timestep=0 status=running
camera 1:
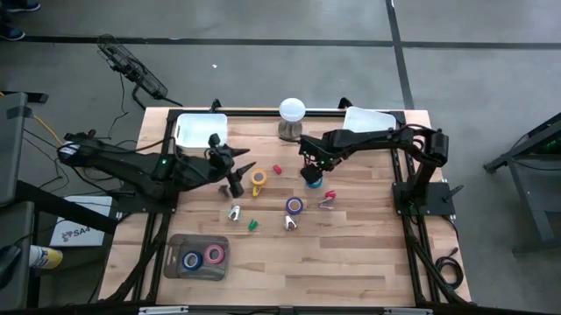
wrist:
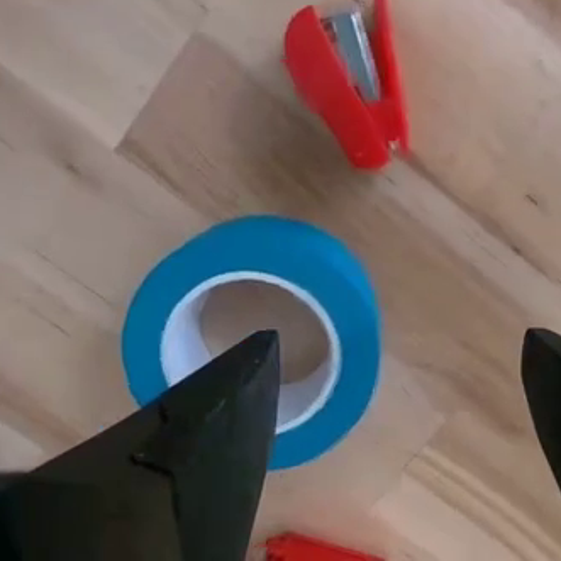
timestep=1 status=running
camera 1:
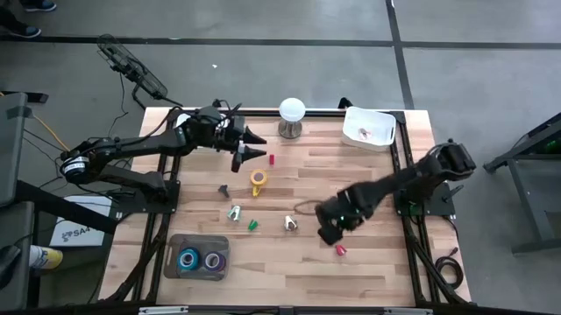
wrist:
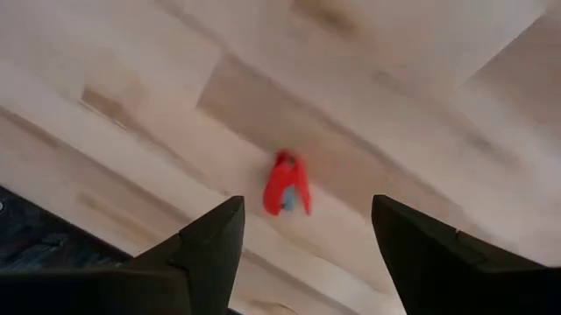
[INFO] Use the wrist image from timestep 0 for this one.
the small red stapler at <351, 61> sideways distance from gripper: 12 mm to the left
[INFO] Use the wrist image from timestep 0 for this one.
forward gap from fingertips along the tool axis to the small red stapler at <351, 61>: 40 mm
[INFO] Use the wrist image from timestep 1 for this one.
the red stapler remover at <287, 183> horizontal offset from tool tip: 10 mm to the left
